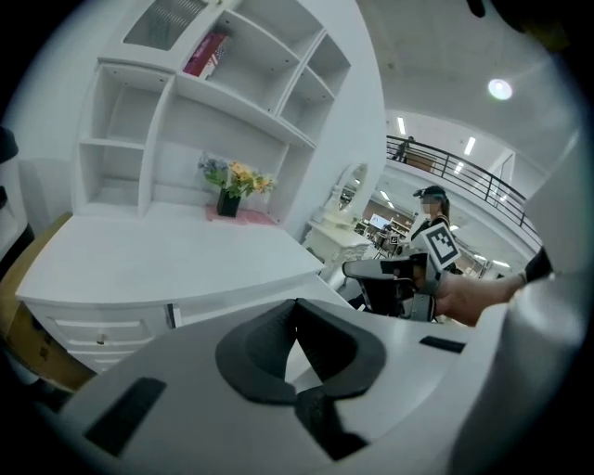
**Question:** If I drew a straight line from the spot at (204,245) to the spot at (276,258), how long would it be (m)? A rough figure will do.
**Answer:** approximately 0.27 meters

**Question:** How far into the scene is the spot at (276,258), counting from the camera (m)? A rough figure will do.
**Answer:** approximately 0.55 meters

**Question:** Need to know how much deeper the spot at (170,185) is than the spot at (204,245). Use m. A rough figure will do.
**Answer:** approximately 0.11 meters

